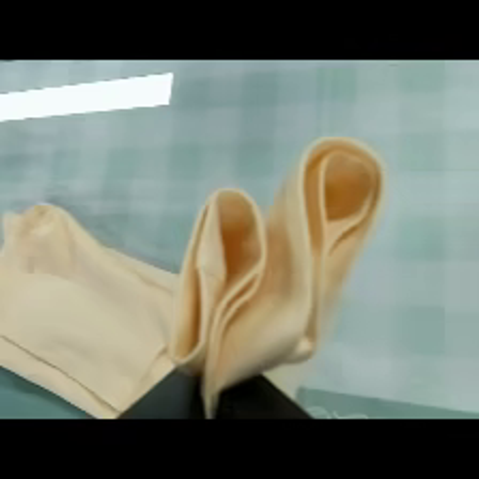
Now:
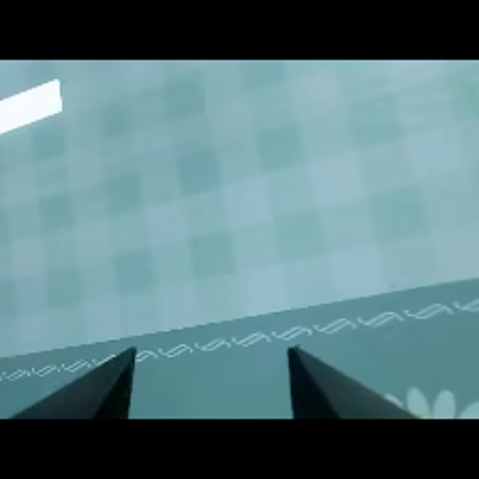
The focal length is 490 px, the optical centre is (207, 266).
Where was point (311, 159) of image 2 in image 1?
out of view
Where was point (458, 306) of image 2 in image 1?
out of view
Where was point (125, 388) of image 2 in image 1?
on the gripper
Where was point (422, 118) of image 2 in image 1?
out of view
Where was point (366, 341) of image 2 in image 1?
out of view
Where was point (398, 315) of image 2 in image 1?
out of view
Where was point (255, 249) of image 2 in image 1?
[467, 333]
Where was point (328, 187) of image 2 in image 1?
out of view
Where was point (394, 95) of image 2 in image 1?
out of view
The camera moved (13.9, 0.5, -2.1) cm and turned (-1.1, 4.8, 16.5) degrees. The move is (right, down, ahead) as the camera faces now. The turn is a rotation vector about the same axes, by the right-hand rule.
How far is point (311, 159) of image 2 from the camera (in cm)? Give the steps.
Same point in image 1: out of view, so can't triangulate
Depth by eye ≈ 42.9 cm
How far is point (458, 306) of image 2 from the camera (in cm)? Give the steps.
Same point in image 1: out of view, so can't triangulate
Depth by eye ≈ 37.4 cm
